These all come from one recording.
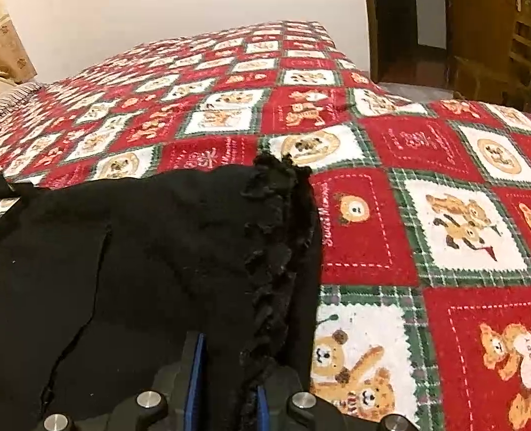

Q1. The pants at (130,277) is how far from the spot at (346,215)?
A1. 12.9 centimeters

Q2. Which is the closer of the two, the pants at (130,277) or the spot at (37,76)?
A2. The pants at (130,277)

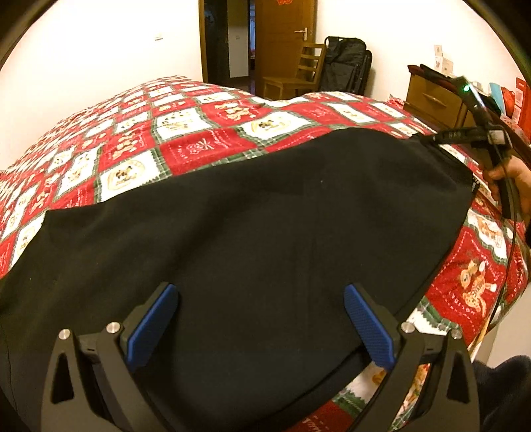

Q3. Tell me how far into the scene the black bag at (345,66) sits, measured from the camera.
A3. 116.6 centimeters

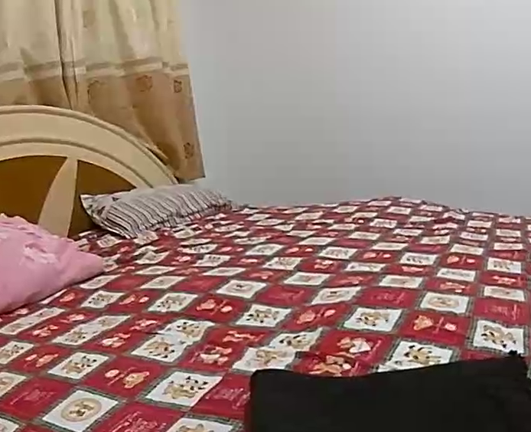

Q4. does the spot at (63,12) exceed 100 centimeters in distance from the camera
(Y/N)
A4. Y

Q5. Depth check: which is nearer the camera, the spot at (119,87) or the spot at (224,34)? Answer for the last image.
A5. The spot at (119,87)

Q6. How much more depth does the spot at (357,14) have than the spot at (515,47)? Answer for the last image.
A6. 31.0 centimeters

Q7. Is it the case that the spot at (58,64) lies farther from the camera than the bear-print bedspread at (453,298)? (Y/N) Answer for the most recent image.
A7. Y

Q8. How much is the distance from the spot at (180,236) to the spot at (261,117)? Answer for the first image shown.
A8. 22.1 centimeters

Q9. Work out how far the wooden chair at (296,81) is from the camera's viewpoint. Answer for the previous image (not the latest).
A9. 150.6 centimeters

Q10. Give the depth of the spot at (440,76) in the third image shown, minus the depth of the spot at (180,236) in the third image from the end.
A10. 206.8 centimeters

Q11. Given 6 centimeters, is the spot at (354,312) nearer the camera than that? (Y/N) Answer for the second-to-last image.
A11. N

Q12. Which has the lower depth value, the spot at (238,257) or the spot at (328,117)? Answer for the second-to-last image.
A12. The spot at (238,257)

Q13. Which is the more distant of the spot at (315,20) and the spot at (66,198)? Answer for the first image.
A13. The spot at (315,20)

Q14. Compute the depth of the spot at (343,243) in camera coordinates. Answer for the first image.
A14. 16.6 centimeters

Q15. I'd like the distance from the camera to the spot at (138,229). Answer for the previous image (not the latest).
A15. 13.3 centimeters

